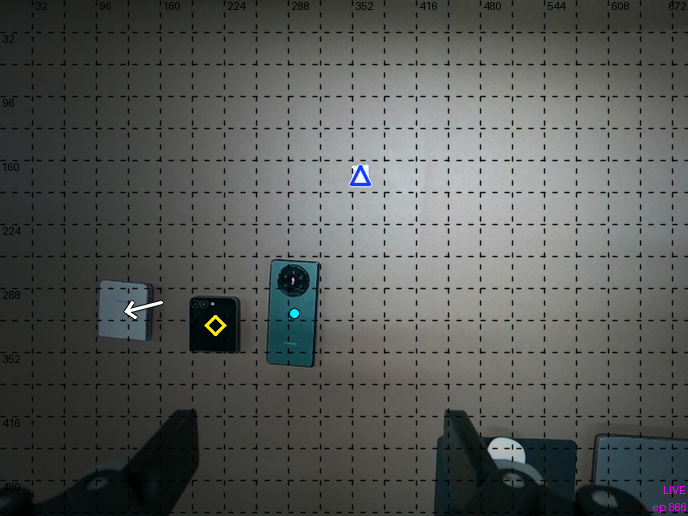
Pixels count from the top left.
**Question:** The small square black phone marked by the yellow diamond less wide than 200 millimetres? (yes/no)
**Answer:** yes

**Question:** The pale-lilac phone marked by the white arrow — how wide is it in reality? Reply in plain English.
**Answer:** The pale-lilac phone marked by the white arrow is roughly 79 millimetres across.

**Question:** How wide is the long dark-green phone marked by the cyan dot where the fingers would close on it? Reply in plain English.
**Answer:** In reality, the long dark-green phone marked by the cyan dot is 72 millimetres wide.

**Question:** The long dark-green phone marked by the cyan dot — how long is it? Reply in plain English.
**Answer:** At its longest, the long dark-green phone marked by the cyan dot measures roughly 155 millimetres.

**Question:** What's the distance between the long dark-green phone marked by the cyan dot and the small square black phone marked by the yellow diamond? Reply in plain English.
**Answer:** The direct distance between the long dark-green phone marked by the cyan dot and the small square black phone marked by the yellow diamond works out to 119 millimetres.

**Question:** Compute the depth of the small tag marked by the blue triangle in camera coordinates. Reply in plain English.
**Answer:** Relative to the camera, the small tag marked by the blue triangle sits at a depth of 601 millimetres.

